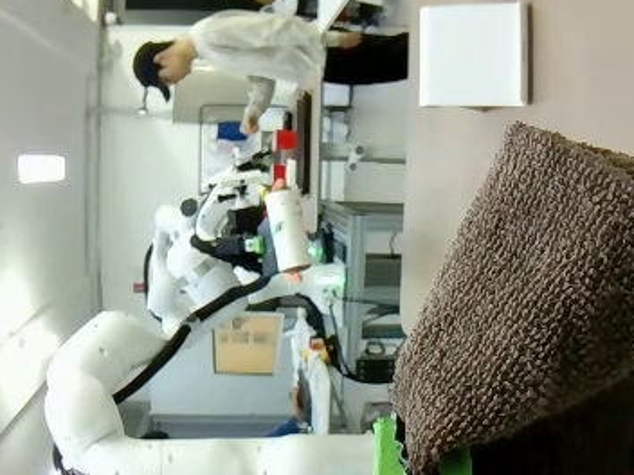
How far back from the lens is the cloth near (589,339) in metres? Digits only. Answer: 0.11
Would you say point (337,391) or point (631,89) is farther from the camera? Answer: point (337,391)
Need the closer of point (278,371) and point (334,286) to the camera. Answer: point (334,286)
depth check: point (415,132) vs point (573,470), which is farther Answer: point (415,132)
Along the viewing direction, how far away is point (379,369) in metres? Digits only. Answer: 2.37
